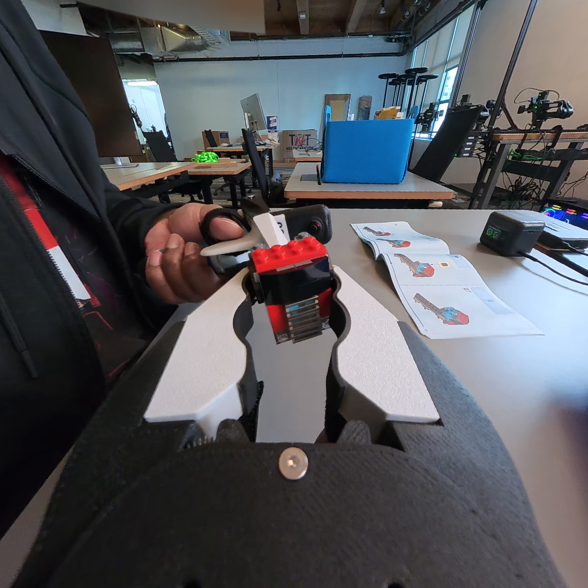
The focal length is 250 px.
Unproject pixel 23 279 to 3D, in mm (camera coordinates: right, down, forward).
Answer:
(-178, -10, 163)

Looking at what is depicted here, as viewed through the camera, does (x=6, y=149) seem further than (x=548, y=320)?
No

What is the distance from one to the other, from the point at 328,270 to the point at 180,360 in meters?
0.072

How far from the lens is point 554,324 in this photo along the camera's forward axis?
28.0 cm

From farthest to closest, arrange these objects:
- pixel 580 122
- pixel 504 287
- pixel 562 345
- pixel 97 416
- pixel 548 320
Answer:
pixel 580 122 → pixel 504 287 → pixel 548 320 → pixel 562 345 → pixel 97 416

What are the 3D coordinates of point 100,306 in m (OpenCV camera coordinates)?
(-0.193, 0.012, 0.246)

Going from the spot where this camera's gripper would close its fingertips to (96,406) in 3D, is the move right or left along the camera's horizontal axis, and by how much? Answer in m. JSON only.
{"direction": "left", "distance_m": 0.166}

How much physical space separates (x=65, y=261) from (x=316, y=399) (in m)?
0.250

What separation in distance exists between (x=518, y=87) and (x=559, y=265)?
4.377 metres

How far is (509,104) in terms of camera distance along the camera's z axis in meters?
3.176

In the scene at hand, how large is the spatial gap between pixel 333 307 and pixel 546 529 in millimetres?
180

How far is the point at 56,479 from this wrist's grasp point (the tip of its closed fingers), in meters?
0.204

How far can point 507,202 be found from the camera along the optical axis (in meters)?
2.352

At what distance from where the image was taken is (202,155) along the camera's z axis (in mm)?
2950

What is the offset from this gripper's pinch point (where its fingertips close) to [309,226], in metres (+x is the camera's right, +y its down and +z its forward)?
(0.019, -0.063, 0.129)

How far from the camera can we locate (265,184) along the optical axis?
1.602 m

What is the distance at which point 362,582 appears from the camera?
0.123 feet

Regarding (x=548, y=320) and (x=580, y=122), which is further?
(x=580, y=122)

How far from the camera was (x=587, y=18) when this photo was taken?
2348mm

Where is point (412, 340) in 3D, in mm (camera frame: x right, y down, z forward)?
(42, 16, 87)

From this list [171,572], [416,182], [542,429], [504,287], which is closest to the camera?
[171,572]

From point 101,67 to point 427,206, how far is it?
2332 mm

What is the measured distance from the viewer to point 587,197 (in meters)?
2.257

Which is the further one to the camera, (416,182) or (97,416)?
(416,182)

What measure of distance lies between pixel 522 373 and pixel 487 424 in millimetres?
232

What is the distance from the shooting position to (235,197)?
11.906ft

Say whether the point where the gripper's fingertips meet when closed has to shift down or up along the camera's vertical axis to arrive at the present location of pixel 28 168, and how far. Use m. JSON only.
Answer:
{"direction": "up", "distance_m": 0.078}
